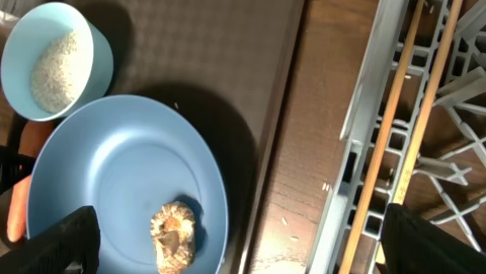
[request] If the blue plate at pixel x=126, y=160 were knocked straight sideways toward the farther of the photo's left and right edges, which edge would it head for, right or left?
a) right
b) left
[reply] a)
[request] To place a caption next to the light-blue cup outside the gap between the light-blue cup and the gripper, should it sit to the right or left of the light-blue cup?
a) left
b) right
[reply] a)
